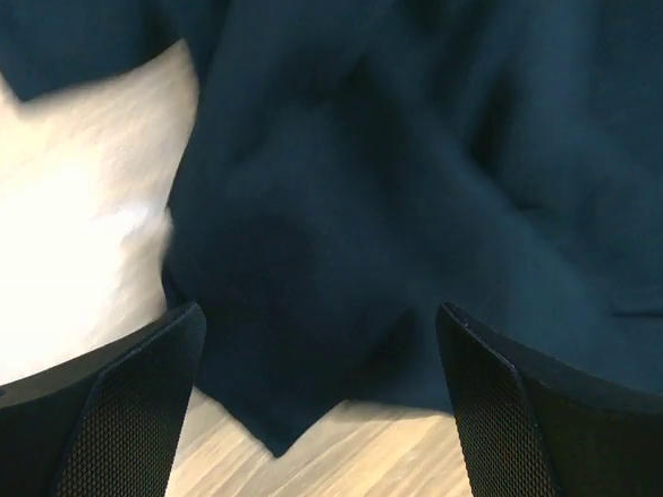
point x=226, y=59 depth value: 17.6cm
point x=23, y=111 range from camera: 16.7cm
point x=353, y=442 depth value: 21.9cm
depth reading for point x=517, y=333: 21.3cm
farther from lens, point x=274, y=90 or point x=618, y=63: Point x=618, y=63
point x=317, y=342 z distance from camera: 20.2cm
